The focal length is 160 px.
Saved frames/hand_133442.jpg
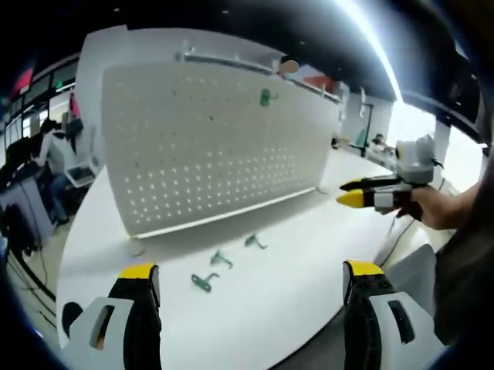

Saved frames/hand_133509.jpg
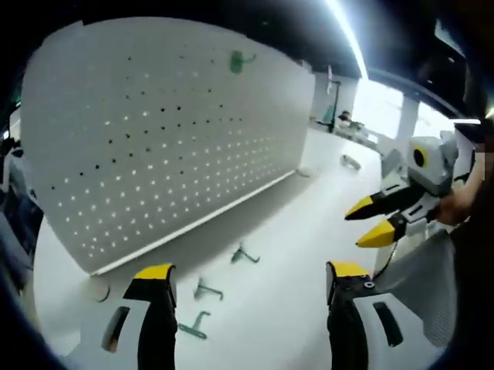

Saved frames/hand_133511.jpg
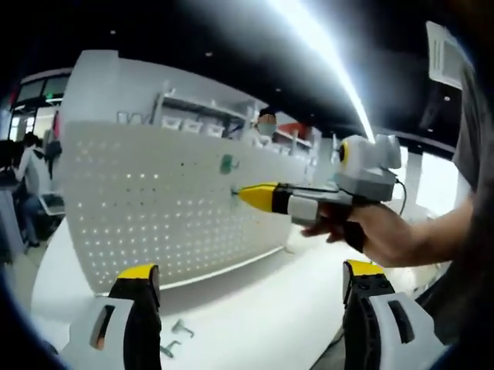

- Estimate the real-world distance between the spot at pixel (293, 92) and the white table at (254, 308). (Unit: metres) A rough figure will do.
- About 3.61m.
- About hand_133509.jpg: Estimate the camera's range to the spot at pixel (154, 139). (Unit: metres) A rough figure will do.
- About 0.19m.
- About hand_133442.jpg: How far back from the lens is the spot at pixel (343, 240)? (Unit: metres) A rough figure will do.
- About 0.39m.
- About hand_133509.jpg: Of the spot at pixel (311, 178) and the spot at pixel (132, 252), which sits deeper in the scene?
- The spot at pixel (311, 178).
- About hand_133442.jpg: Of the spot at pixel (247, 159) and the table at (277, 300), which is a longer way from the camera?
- The spot at pixel (247, 159).
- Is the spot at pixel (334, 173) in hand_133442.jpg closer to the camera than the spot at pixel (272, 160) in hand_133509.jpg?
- No.
